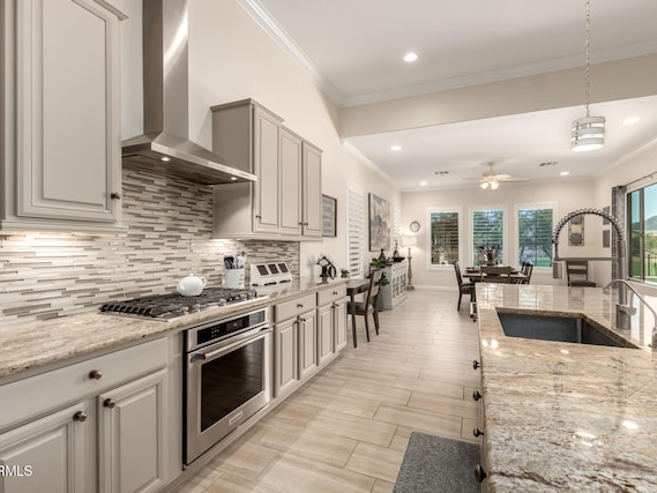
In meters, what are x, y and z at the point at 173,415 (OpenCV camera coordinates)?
(-0.74, 0.80, 1.68)

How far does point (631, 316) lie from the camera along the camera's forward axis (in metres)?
1.58

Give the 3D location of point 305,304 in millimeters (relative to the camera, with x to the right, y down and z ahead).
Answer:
(-193, 475, 2945)

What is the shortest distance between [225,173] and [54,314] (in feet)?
3.94

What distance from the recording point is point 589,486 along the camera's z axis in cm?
48

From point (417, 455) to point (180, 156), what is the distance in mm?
2180

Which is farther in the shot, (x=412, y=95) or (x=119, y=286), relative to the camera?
(x=412, y=95)

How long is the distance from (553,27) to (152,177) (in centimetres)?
393

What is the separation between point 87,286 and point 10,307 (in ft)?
1.12

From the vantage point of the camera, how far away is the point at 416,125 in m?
4.83

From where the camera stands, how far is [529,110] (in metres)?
4.30

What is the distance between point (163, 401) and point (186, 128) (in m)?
1.68

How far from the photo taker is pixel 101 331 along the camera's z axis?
1469mm

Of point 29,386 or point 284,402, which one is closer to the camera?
point 29,386

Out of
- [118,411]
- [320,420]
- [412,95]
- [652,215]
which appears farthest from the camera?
[652,215]

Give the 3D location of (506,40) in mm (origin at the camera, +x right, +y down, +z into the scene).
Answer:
(1851, -2144, 3792)

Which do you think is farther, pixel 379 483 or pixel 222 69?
pixel 222 69

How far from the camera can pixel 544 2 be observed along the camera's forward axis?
3.21 meters

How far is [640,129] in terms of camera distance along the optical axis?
494 cm

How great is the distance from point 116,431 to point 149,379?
219 millimetres

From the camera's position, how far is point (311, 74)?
4387 mm

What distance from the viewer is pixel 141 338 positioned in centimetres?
149

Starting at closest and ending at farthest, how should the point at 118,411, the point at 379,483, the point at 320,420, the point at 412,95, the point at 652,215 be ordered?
1. the point at 118,411
2. the point at 379,483
3. the point at 320,420
4. the point at 412,95
5. the point at 652,215
